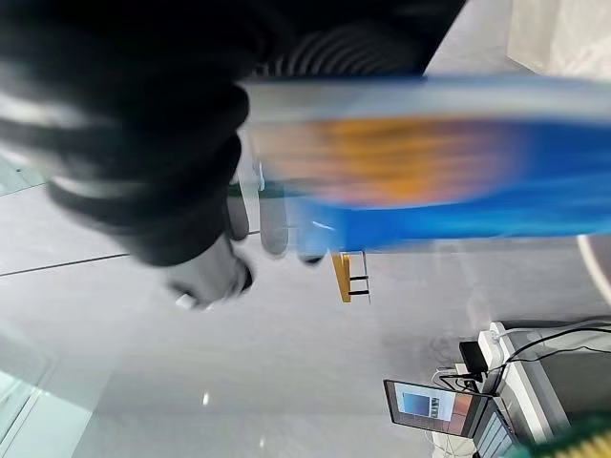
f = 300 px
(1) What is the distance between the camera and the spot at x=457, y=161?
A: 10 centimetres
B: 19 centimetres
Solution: A
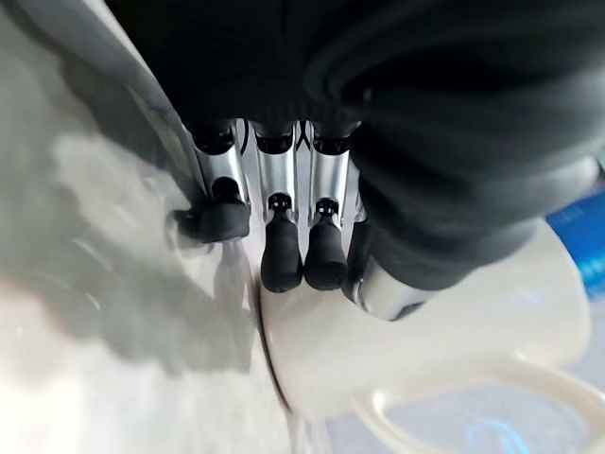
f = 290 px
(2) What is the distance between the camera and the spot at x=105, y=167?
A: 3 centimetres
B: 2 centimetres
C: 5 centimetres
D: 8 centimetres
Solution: D
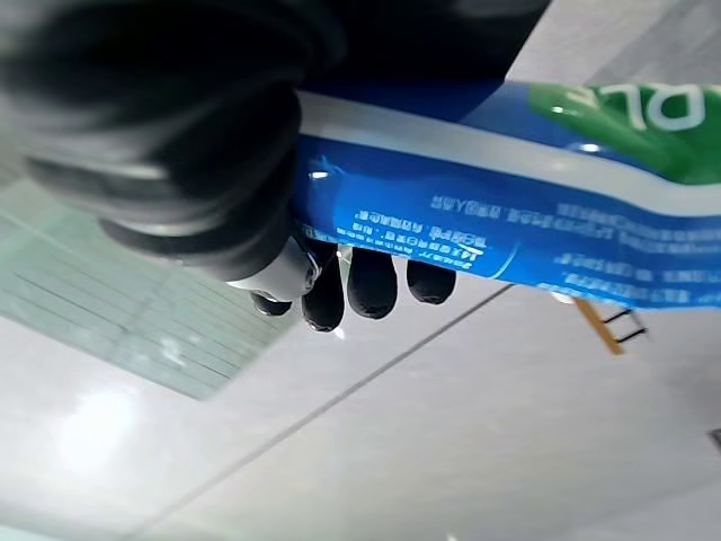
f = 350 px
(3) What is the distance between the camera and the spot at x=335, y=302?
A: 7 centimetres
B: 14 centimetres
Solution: B
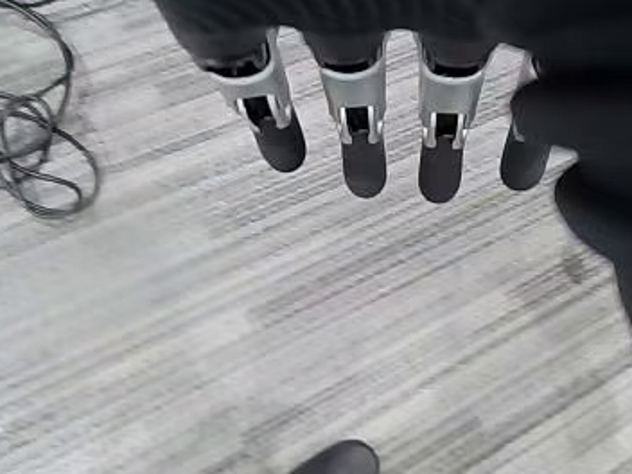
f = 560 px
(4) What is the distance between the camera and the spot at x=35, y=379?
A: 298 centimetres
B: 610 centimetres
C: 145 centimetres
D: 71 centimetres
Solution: D
